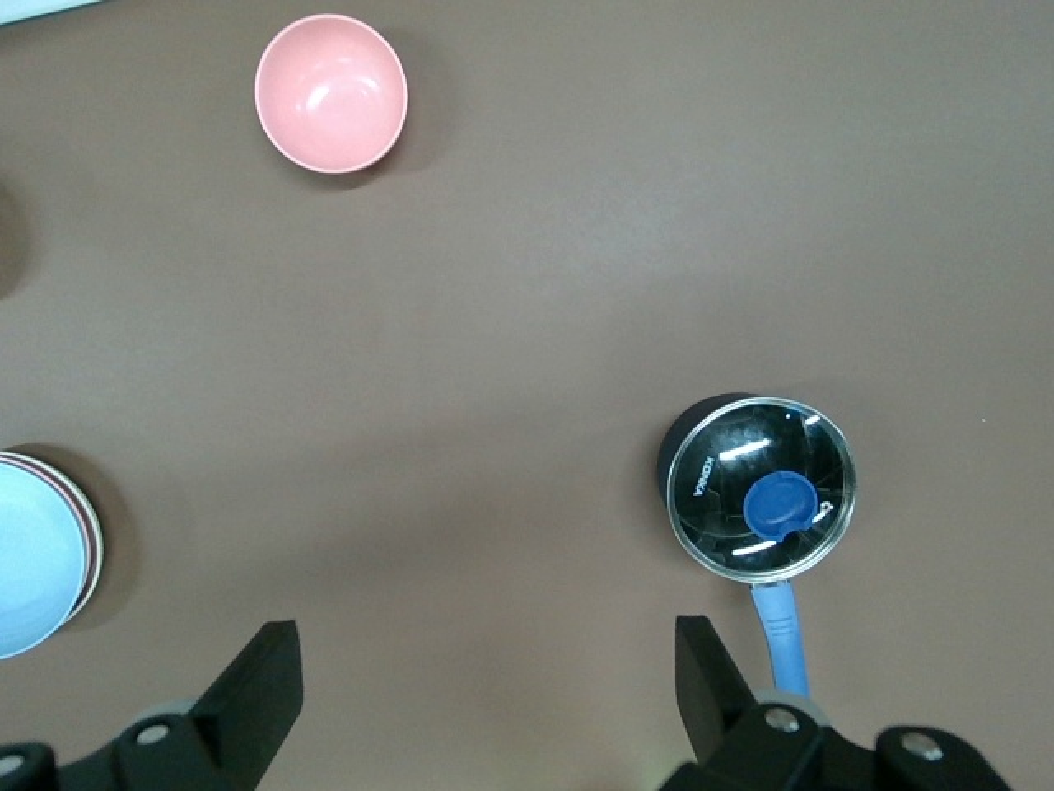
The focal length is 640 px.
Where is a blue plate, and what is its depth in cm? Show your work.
Position in the image: (30, 559)
Opposite edges: (43, 480), (43, 640)
Span in the image = 640 - 480 = 160 px
Actual span ≈ 16.0 cm
Depth = focal length × actual span / span in the image = 640 × 16.0 / 160 = 64.0 cm
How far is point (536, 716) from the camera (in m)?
0.698
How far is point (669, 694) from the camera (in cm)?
69.1
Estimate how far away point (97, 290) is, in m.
0.651
